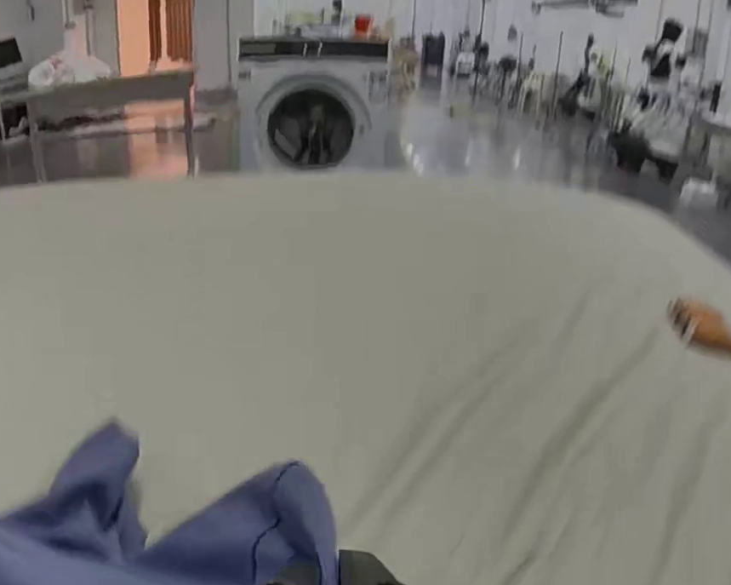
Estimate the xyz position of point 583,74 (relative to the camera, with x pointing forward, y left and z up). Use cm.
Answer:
(711.7, -361.5, 369.1)

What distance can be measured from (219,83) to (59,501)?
22.772 feet

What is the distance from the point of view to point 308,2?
677.5 centimetres

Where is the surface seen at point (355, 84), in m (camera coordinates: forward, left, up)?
(1.799, 0.033, 0.816)

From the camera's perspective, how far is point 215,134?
447.8cm

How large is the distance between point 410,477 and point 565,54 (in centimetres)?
848.0

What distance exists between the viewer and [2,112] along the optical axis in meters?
4.47

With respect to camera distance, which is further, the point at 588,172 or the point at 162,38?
the point at 162,38

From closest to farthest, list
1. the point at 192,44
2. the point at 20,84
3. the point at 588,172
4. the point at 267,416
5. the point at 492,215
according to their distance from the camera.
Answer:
the point at 267,416 → the point at 492,215 → the point at 588,172 → the point at 20,84 → the point at 192,44

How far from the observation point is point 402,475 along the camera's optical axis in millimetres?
294

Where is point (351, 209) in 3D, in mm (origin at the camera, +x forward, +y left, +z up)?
(723, 21, 125)

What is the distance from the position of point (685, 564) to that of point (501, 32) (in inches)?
323.52

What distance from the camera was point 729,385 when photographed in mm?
402

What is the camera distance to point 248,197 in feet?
2.48

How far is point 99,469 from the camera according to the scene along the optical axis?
0.813ft

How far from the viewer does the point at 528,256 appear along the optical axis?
616 mm

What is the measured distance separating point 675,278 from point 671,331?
181mm

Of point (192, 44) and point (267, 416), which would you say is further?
point (192, 44)

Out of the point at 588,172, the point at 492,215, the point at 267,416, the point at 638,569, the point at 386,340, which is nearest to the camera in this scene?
the point at 638,569

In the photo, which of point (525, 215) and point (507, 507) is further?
point (525, 215)

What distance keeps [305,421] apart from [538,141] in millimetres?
5371

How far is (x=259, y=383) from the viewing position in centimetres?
36.4

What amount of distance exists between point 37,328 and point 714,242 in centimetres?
357.6
